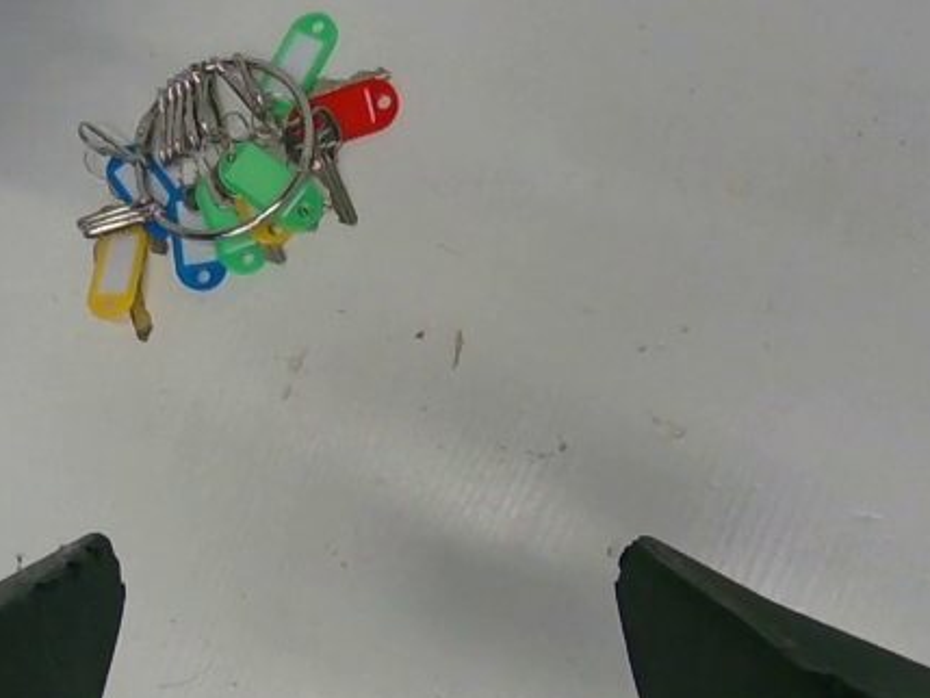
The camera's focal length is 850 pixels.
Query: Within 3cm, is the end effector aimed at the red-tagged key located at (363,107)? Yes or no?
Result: No.
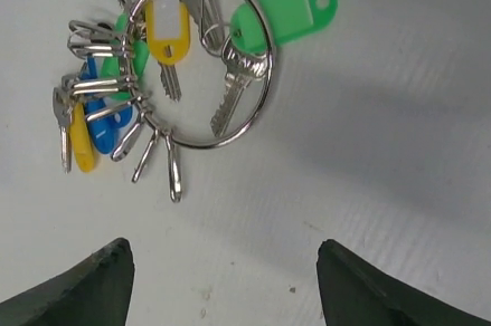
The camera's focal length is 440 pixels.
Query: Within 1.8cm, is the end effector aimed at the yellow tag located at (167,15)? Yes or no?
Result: No.
